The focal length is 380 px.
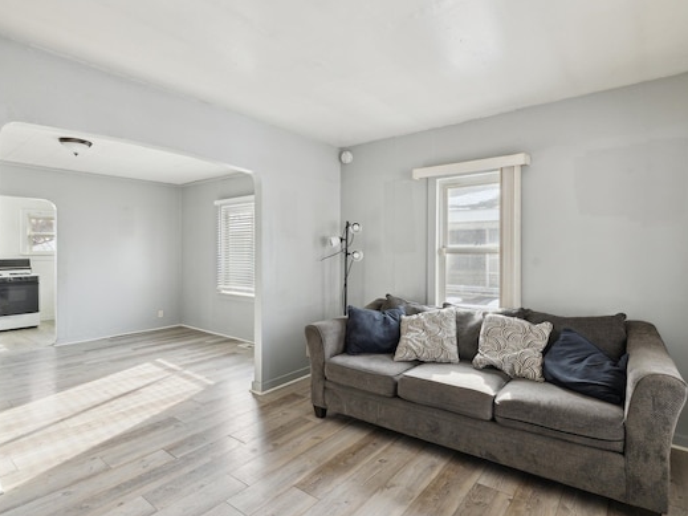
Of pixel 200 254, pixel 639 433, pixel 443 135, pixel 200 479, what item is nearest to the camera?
pixel 639 433

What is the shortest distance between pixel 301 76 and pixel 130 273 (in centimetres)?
504

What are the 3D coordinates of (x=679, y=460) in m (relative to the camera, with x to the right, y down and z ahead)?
(2.24, 1.35, 2.44)

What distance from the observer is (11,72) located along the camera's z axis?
7.43 feet

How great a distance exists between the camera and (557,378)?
7.94ft

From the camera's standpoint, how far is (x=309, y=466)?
96.5 inches

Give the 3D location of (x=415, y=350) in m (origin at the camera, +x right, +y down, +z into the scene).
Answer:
(0.59, 0.76, 3.04)

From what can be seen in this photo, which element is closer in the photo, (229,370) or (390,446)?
(390,446)

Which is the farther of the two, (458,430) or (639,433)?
(458,430)

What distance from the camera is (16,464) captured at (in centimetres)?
249

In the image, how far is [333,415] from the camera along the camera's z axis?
3229mm

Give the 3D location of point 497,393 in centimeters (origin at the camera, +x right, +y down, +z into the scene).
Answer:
(100, 88, 242)

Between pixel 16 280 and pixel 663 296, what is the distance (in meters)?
8.73

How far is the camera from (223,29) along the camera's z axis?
216cm

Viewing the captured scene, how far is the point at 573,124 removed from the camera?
302cm

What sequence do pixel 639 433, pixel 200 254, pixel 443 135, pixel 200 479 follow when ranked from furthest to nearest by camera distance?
pixel 200 254 > pixel 443 135 > pixel 200 479 > pixel 639 433

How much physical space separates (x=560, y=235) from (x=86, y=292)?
635 centimetres

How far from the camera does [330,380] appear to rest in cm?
307

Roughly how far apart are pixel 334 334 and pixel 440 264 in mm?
1359

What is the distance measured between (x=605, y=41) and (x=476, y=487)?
2.77m

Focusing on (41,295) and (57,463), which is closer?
(57,463)

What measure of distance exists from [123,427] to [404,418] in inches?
86.9

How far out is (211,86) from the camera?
293 centimetres
